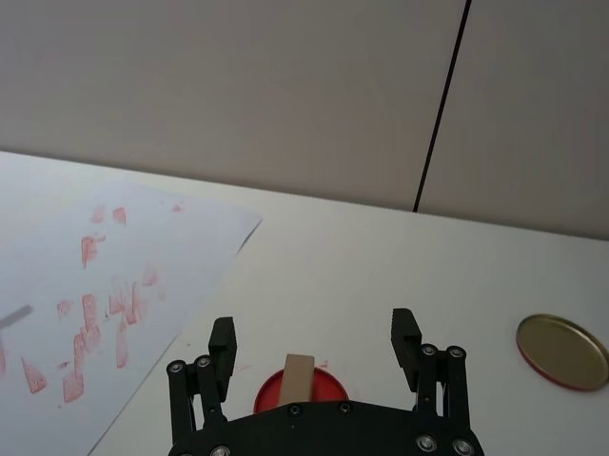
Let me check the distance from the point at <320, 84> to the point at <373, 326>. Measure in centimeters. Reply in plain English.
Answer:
The segment joining the point at <320, 84> and the point at <373, 326> has a length of 22.5 centimeters.
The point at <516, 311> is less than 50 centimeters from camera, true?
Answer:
yep
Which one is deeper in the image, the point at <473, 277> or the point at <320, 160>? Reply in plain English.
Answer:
Out of the point at <320, 160> and the point at <473, 277>, the one further from the camera is the point at <320, 160>.
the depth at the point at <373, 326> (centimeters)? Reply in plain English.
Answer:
The range from the camera to the point at <373, 326> is 30.0 centimeters.
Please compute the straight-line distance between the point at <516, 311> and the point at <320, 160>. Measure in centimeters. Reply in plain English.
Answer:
The point at <516, 311> and the point at <320, 160> are 23.4 centimeters apart.
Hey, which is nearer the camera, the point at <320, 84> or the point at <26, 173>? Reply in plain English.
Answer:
Looking at the point at <320, 84> and the point at <26, 173>, what sits nearer the lens is the point at <320, 84>.
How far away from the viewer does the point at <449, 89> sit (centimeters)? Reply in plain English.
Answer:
From the viewpoint of this photo, the point at <449, 89> is 32.8 centimeters away.
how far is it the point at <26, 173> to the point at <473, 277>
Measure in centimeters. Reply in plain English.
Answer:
The direct distance between the point at <26, 173> and the point at <473, 277> works out to 51.6 centimeters.
